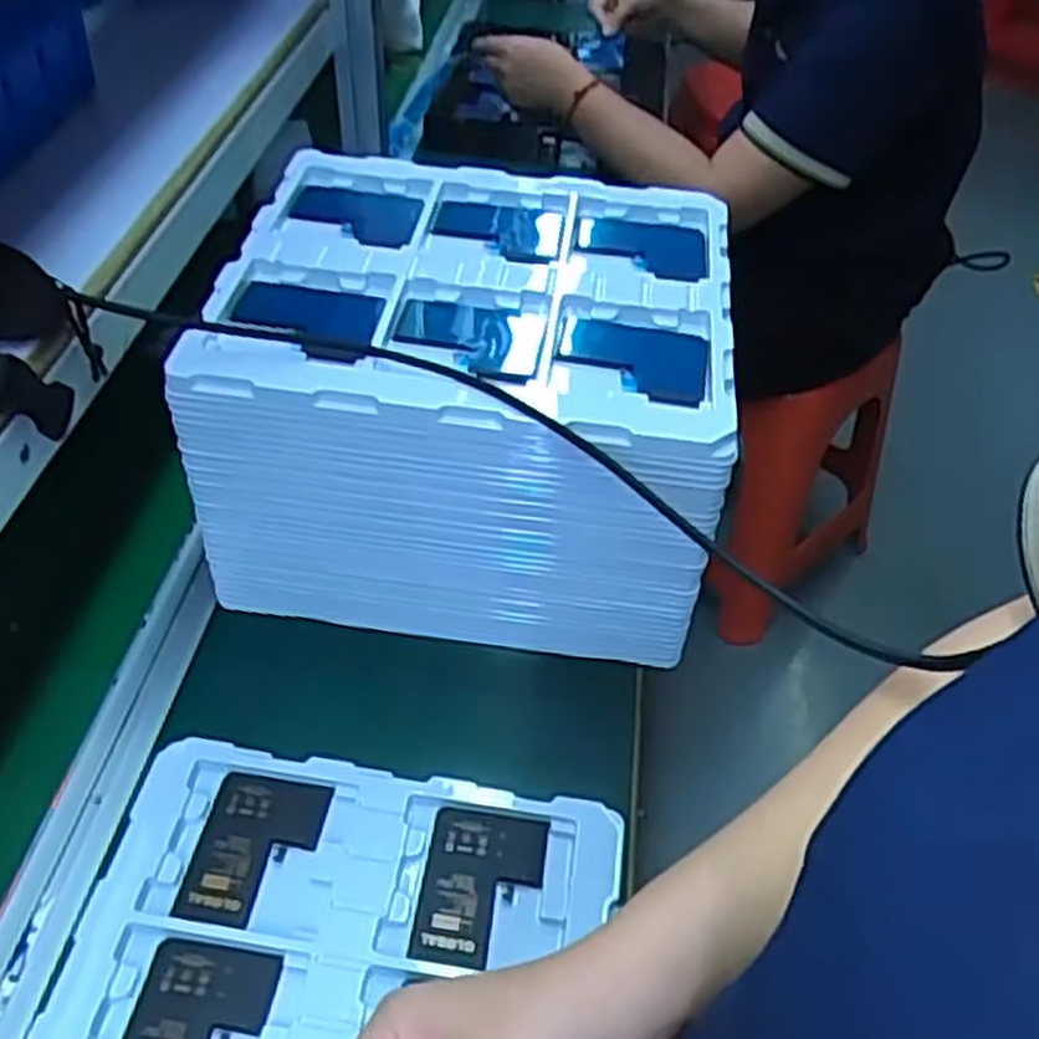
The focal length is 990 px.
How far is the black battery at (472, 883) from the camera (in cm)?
56.1
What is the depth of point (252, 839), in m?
0.563
